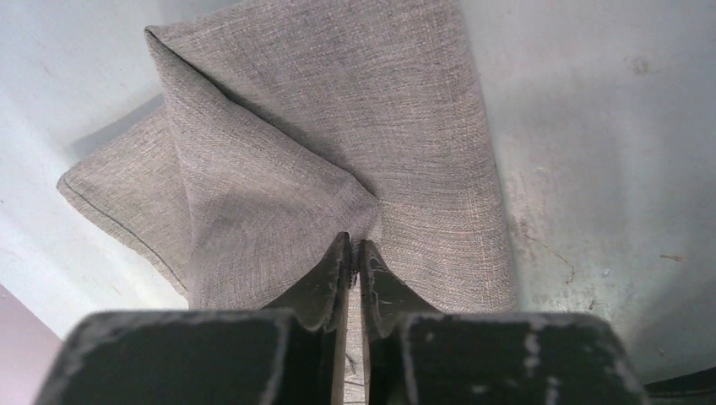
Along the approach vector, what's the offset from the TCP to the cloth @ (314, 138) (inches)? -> Something like 1.5 in.
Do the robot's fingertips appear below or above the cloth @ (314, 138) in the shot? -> The robot's fingertips appear below the cloth @ (314, 138) in the shot.
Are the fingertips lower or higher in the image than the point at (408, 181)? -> In the image, the fingertips appear lower than the point at (408, 181).
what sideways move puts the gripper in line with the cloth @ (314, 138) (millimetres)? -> Maybe 18 mm to the left.
